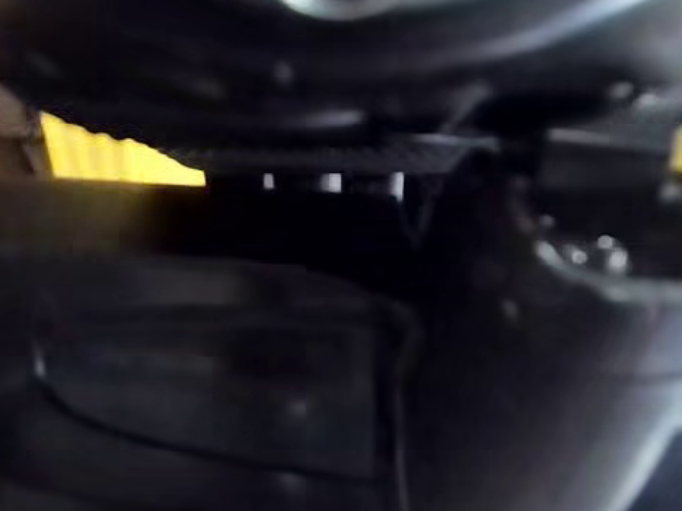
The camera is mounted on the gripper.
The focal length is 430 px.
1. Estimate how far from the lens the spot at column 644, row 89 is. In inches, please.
2.1 inches
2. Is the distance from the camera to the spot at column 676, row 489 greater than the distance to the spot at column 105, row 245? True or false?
true
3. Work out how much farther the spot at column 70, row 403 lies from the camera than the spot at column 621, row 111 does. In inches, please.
2.0 inches
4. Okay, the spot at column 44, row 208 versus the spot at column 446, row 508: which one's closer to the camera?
the spot at column 446, row 508
